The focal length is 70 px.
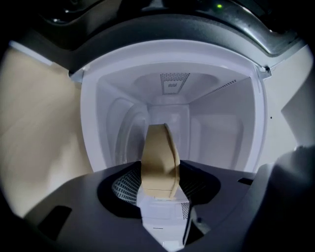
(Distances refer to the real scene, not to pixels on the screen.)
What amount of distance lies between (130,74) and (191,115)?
0.282m

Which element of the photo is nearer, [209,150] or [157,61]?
[157,61]

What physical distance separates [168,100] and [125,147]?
231mm

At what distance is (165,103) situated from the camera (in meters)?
0.291

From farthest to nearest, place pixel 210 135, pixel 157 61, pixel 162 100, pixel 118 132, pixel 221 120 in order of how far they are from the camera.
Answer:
1. pixel 162 100
2. pixel 210 135
3. pixel 221 120
4. pixel 118 132
5. pixel 157 61

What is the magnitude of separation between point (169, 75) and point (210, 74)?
3.18 inches

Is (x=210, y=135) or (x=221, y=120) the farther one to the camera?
(x=210, y=135)

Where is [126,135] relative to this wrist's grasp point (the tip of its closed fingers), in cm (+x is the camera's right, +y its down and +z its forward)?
(-5.9, -3.8, 0.3)

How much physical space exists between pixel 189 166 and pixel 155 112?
270 mm

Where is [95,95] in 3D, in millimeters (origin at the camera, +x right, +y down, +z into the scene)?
(-67, -32, 62)

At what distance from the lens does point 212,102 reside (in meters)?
0.152

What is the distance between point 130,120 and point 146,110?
14.7cm

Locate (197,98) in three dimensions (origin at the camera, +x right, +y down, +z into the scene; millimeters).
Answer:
(119, -81, 203)

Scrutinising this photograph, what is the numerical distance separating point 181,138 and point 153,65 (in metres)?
0.319

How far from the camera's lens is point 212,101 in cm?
15.4

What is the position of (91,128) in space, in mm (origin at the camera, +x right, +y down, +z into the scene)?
(-73, 4, 66)

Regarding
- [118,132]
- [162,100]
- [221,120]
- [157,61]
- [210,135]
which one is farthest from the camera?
[162,100]

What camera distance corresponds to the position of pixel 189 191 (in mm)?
61

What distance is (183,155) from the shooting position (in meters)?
0.332

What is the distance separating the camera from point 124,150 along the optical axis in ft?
0.340

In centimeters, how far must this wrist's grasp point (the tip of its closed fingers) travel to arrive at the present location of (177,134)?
23.6

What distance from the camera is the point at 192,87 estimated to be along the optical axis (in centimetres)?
16.0

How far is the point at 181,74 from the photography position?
0.118 metres

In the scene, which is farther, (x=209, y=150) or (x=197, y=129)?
(x=197, y=129)

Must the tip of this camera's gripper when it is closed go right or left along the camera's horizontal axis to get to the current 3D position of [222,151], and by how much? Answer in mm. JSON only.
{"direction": "right", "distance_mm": 143}

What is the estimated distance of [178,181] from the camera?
0.077m

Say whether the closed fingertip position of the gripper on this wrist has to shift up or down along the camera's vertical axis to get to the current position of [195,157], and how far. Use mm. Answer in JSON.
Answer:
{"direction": "down", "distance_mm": 78}
